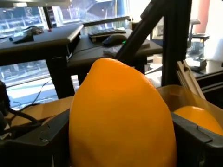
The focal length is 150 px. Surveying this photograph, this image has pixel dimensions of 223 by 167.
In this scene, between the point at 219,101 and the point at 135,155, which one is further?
the point at 219,101

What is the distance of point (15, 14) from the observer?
8.396 ft

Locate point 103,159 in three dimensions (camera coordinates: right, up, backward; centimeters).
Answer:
(-0.3, -3.3, -6.3)

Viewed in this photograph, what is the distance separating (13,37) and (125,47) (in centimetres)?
60.9

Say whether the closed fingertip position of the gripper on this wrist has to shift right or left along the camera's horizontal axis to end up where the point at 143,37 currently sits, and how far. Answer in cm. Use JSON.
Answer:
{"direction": "right", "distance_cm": 4.7}

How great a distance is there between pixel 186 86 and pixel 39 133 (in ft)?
0.896

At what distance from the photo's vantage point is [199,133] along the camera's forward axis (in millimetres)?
66

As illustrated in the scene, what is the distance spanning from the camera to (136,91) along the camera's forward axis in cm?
7.3

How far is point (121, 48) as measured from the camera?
25.9 centimetres

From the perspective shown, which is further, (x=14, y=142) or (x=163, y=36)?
(x=163, y=36)

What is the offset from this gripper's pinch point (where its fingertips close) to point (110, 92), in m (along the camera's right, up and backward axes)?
(-0.006, 0.016, 0.039)

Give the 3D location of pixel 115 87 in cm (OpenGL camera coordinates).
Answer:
(0.2, -0.2, -7.2)

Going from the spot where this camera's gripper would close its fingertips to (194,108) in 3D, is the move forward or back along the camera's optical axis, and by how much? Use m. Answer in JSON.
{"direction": "forward", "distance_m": 0.112}

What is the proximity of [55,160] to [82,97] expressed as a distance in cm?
3.0

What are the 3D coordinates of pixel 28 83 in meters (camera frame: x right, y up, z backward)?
(-1.319, -0.004, -2.309)

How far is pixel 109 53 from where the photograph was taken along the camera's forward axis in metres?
0.536

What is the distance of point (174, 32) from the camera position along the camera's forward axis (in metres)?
0.259

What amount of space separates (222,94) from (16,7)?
67.9 cm

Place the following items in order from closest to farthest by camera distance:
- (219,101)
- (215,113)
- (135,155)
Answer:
(135,155), (215,113), (219,101)

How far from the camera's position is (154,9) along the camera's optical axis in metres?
0.236

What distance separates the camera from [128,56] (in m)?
0.252

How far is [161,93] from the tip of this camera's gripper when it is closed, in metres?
0.204

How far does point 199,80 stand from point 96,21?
286.5 centimetres

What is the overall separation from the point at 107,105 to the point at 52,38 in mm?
530

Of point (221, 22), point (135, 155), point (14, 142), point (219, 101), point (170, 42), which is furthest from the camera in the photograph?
point (221, 22)

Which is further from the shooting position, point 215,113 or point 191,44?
point 191,44

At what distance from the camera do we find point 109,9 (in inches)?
120.90
